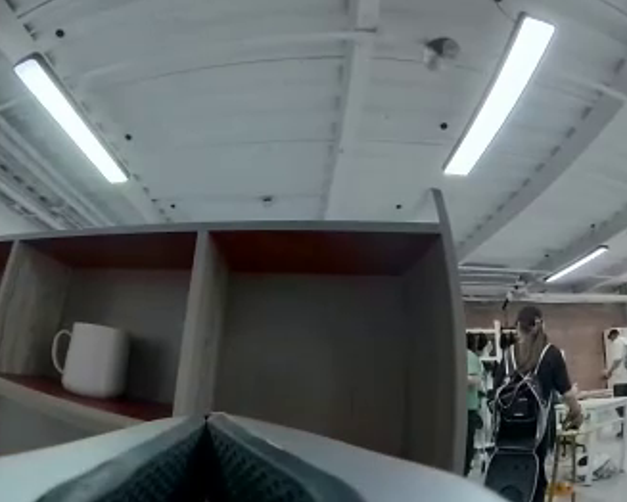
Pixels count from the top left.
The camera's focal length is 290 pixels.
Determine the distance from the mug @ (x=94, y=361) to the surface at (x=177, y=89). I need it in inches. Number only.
83.8
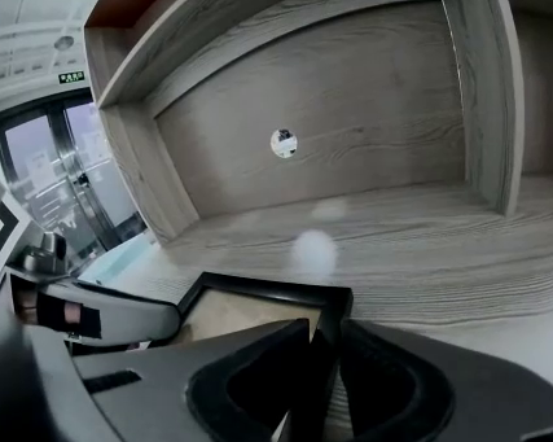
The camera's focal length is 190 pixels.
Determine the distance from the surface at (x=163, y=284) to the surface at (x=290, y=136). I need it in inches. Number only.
12.4
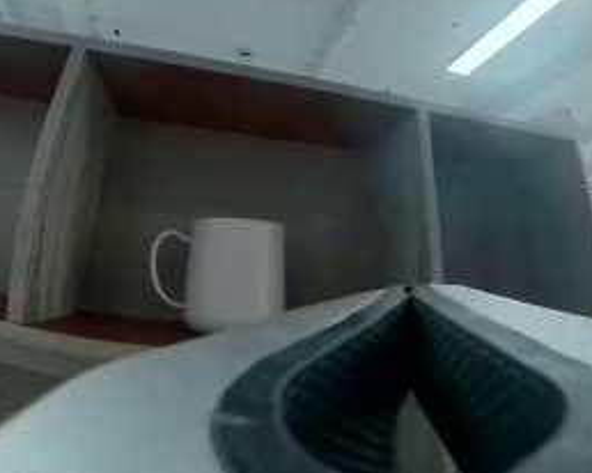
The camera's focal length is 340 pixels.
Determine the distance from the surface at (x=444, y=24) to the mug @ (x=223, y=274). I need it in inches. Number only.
105.5
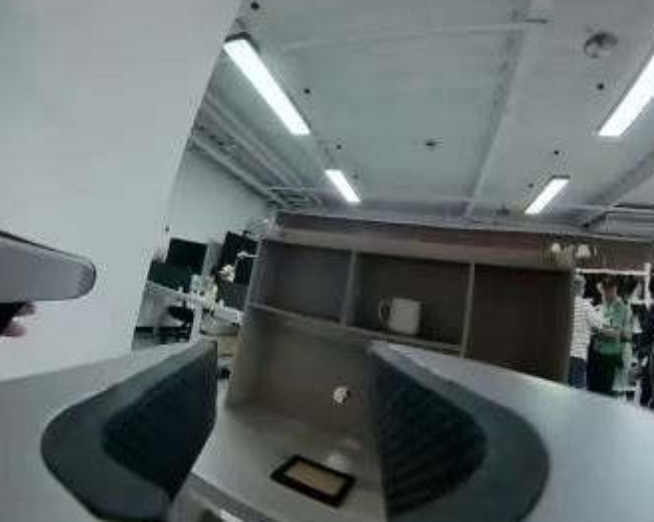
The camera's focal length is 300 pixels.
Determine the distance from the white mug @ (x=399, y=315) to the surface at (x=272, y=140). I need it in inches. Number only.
137.5
